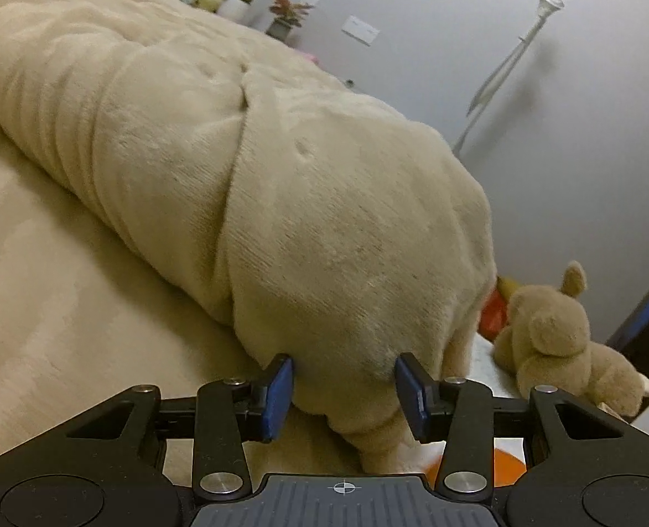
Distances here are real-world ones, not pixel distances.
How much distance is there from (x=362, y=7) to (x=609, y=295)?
1846 millimetres

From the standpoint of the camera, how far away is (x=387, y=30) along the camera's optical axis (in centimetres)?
169.7

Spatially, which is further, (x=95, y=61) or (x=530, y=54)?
(x=530, y=54)

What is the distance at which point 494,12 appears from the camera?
4.986 ft

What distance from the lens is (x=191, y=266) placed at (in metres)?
0.18

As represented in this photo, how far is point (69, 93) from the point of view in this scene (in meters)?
0.18

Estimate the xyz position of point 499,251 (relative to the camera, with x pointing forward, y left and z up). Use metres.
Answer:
(1.827, -0.819, 0.057)

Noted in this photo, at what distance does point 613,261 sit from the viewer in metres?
1.65

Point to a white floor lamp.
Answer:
(519, 58)

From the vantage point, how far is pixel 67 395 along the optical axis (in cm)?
12.7

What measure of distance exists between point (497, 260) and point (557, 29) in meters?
1.15

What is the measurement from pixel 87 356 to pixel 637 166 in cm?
210.8

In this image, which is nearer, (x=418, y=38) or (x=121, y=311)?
(x=121, y=311)

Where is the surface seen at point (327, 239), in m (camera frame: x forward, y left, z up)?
(0.159, -0.001, 0.009)

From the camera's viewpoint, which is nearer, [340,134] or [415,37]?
[340,134]

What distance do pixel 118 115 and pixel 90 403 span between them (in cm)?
13.1

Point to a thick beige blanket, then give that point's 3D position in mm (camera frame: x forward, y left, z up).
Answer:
(231,163), at (171, 40, 42)

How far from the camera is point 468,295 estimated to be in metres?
0.18

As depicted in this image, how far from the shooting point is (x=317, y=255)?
15.8 cm
